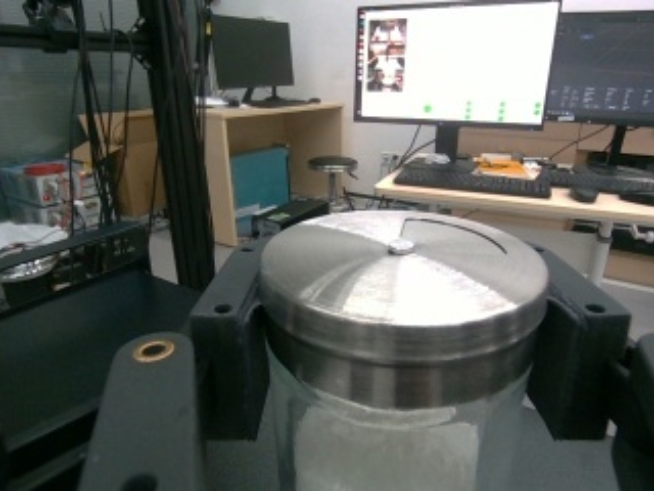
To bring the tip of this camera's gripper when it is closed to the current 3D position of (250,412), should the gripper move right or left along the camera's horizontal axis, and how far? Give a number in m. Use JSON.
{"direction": "left", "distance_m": 0.027}

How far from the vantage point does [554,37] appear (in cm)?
122.2

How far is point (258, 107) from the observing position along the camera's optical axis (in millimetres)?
2767

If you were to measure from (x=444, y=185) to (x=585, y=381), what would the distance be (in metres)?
1.261

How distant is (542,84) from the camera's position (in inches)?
49.96

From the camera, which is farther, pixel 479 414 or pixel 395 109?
pixel 395 109

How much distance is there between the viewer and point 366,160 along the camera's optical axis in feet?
10.015

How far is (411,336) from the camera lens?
0.223ft

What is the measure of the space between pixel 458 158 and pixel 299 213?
0.773 metres

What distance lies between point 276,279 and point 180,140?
47.84 inches

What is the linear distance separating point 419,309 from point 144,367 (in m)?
0.043

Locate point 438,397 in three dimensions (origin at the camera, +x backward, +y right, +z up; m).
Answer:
(-0.072, 0.018, -0.025)

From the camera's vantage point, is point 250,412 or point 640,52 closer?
point 250,412

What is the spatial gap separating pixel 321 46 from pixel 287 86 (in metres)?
0.419

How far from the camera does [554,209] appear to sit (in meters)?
1.119

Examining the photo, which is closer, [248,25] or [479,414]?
[479,414]

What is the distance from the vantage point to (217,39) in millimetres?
2718

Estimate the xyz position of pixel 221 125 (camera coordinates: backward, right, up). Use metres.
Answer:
(-2.474, -0.577, 0.659)

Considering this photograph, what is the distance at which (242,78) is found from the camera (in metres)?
2.917

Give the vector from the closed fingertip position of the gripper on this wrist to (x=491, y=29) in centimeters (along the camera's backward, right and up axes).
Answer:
(-117.7, 47.3, 64.4)

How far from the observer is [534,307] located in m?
0.074

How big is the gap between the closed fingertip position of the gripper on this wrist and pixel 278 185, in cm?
306.8

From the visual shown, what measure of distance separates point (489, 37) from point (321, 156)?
175.8 centimetres

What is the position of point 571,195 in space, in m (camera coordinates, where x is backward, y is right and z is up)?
(-1.176, 0.662, 0.136)

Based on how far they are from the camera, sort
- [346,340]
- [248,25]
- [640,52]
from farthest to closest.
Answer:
[248,25] > [640,52] > [346,340]

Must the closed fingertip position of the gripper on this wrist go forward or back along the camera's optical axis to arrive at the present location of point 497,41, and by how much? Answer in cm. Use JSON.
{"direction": "forward", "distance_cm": 117.9}

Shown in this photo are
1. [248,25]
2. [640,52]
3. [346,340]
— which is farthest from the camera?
[248,25]
